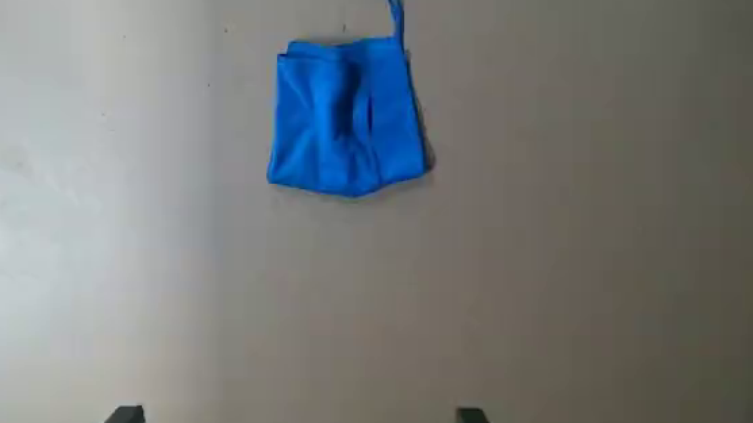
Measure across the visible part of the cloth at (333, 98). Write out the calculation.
Actual size ≈ 13.8 cm
Endpoints: (276, 107), (411, 86)
Size in pixels = √((411 − 276)² + (107 − 86)²) = 137 px
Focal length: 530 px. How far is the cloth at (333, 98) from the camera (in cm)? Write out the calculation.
Distance = focal length × actual size ÷ size in pixels = 530 × 13.8 ÷ 137 = 53.4 cm
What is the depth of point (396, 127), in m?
0.536
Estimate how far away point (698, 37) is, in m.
0.521
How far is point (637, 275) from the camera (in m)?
0.585
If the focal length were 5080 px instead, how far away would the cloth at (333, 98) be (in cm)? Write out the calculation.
Distance = focal length × actual size ÷ size in pixels = 5080 × 13.8 ÷ 137 = 511.7 cm
